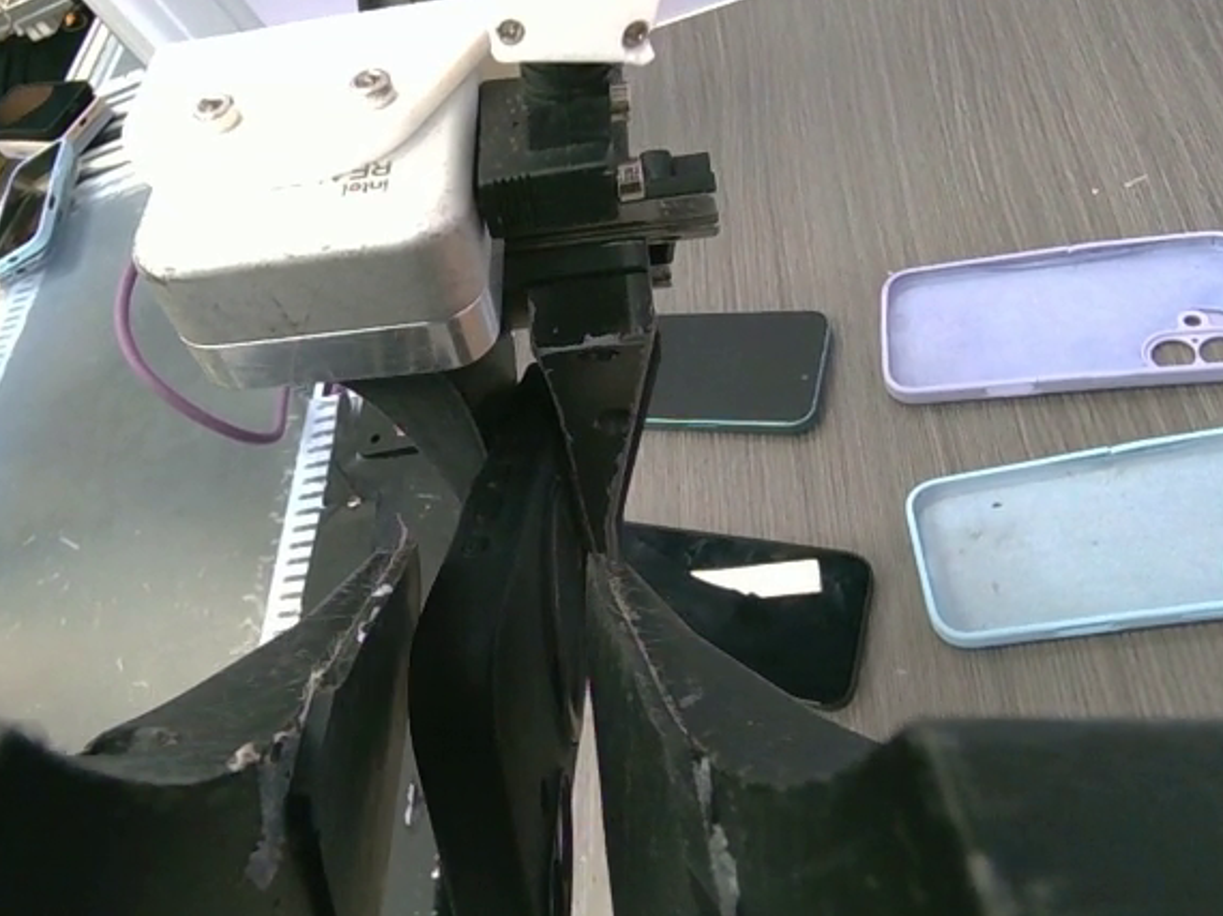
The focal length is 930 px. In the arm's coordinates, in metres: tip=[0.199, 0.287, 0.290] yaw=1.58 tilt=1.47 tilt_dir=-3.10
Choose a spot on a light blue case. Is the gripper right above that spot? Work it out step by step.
Light blue case: pixel (1198, 526)
Going straight down, the gripper lands at: (498, 568)
Gap right in the image: about 0.185 m
Gap up in the image: about 0.110 m
Image right, in the arm's axes = (cos(yaw), sin(yaw)) = (cos(1.58), sin(1.58)) = (-0.009, 1.000)
Image up, in the arm's axes = (-sin(yaw), cos(yaw)) = (-1.000, -0.009)
Move = gap right * image right + gap up * image up = 0.185 * (-0.009, 1.000) + 0.110 * (-1.000, -0.009) = (-0.112, 0.184) m
Target = tip + move = (0.199, 0.287) + (-0.112, 0.184) = (0.087, 0.471) m
Length of the move = sqrt((-0.112)^2 + 0.184^2) = 0.215 m
Lined up (within 0.02 m)? 0.215 >= 0.02, so no
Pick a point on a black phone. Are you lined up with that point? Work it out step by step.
Black phone: pixel (743, 363)
Going straight down, the gripper lands at: (498, 568)
Gap right in the image: about 0.023 m
Gap up in the image: about 0.240 m
Image right, in the arm's axes = (cos(yaw), sin(yaw)) = (cos(1.58), sin(1.58)) = (-0.009, 1.000)
Image up, in the arm's axes = (-sin(yaw), cos(yaw)) = (-1.000, -0.009)
Move = gap right * image right + gap up * image up = 0.023 * (-0.009, 1.000) + 0.240 * (-1.000, -0.009) = (-0.240, 0.021) m
Target = tip + move = (0.199, 0.287) + (-0.240, 0.021) = (-0.041, 0.308) m
Length of the move = sqrt((-0.240)^2 + 0.021^2) = 0.241 m
Lined up (within 0.02 m)? 0.241 >= 0.02, so no
